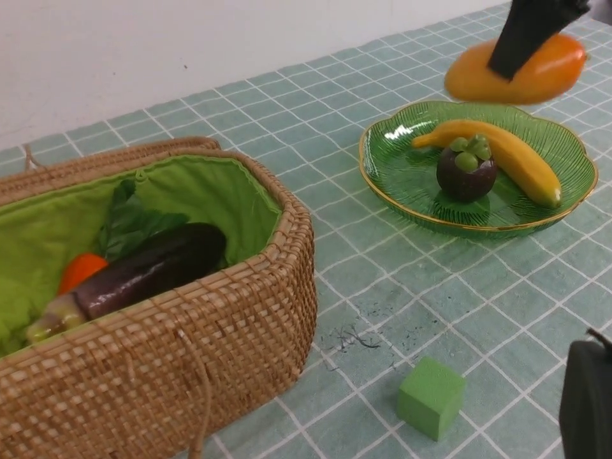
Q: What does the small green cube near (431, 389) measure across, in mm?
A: 44
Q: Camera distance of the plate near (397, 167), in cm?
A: 65.1
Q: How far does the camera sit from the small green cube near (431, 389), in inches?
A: 15.4
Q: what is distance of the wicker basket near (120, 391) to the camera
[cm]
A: 32.5
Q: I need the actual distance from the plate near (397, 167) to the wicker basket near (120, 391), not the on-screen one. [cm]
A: 39.8
